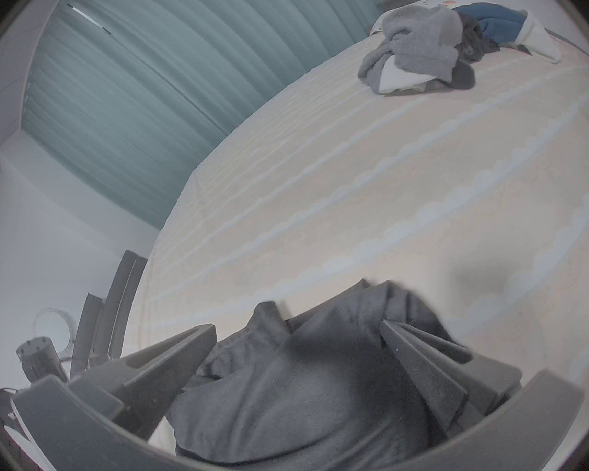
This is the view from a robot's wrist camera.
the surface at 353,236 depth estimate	149 millimetres
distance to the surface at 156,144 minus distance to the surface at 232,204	879 millimetres
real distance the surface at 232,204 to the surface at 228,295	194 millimetres
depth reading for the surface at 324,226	175 millimetres
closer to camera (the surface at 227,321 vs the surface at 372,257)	the surface at 372,257
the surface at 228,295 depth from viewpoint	212 millimetres
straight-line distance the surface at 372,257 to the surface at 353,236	27 millimetres
